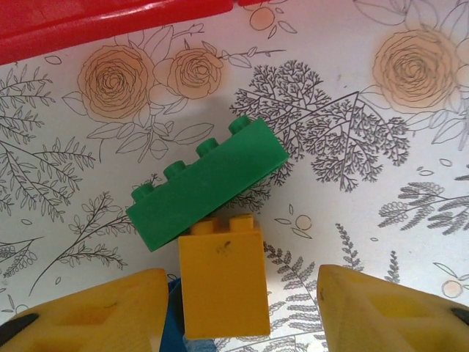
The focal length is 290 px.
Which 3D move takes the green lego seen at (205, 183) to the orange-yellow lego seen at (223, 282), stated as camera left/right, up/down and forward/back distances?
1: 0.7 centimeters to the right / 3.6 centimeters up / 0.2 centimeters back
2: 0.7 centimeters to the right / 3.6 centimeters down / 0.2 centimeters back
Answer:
2: 0.7 centimeters to the right / 3.6 centimeters down / 0.2 centimeters back
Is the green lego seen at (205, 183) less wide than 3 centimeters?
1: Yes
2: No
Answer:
1: Yes
